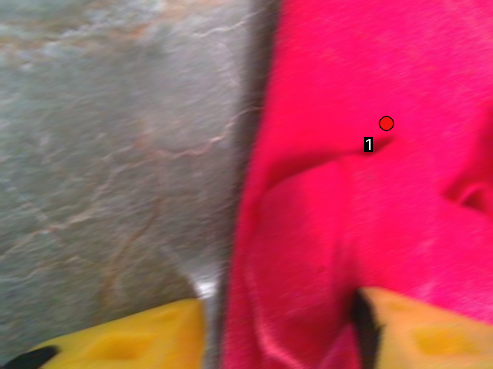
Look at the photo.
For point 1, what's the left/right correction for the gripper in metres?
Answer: 0.031 metres to the right.
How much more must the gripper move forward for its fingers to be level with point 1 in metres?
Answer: About 0.029 metres.
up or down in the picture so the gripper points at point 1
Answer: Up.
